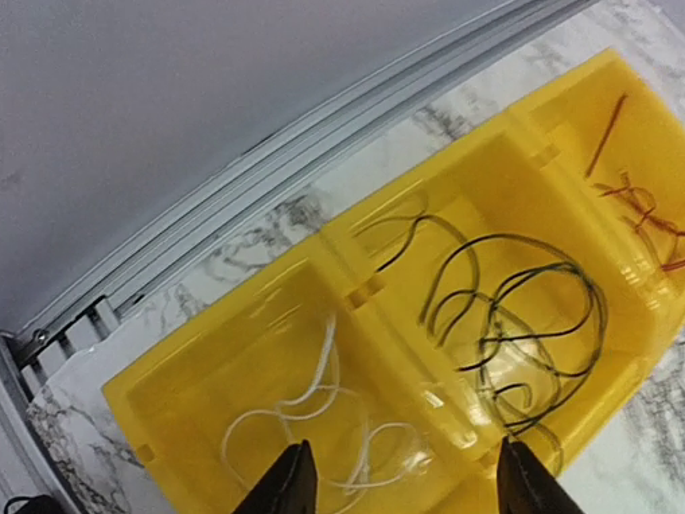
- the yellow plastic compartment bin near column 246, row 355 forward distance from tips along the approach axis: 12.6 cm
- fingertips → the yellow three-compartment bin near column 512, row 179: 18.6 cm
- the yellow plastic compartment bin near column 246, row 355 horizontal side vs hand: Left
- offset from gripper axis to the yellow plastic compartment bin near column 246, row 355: 8.9 cm left, 7.8 cm down
